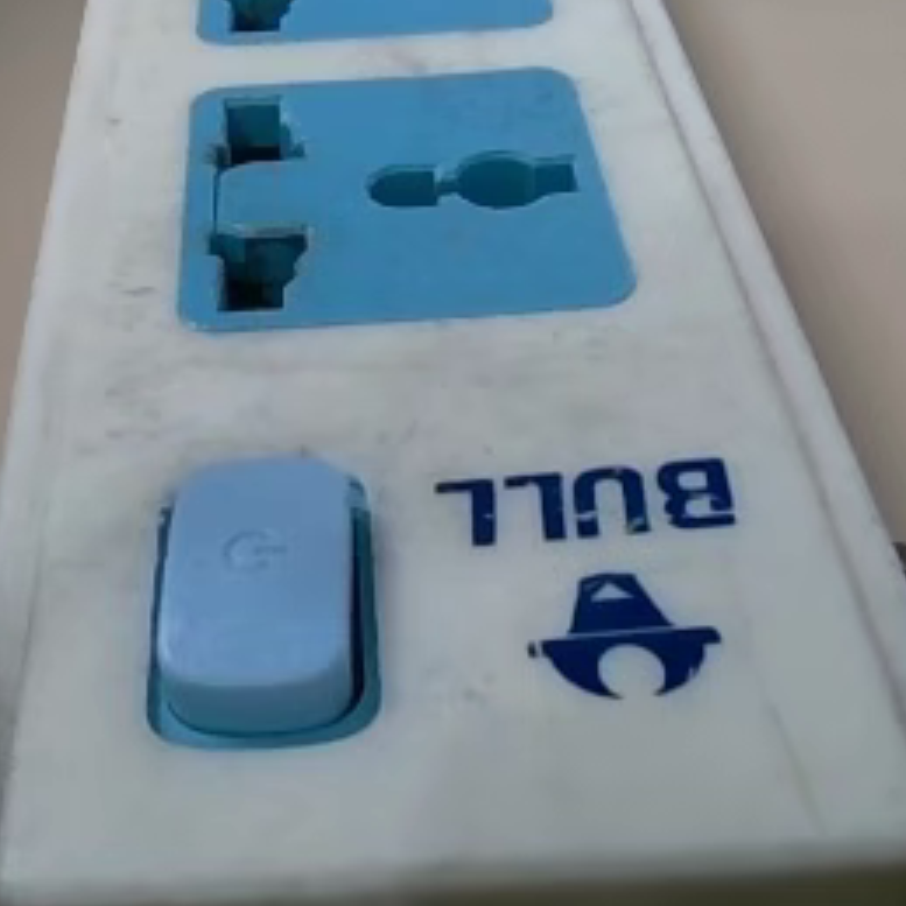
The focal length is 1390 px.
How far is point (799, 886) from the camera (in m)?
0.067
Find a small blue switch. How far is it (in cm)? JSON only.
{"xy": [250, 603], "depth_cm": 7.3}
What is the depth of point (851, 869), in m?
0.066
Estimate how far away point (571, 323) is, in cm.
9.2
